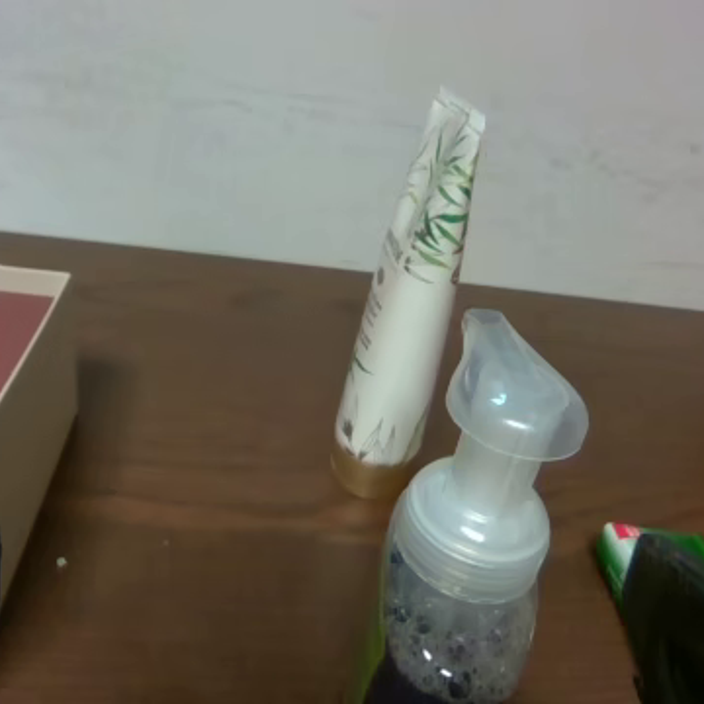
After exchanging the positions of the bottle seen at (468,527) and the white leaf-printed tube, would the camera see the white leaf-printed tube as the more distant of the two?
No

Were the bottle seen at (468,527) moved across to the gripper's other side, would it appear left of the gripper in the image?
Yes

